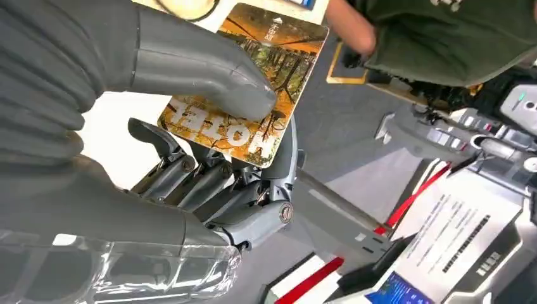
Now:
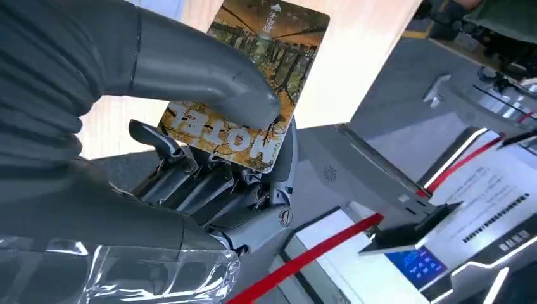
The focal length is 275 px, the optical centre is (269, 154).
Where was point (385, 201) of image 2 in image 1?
[340, 242]
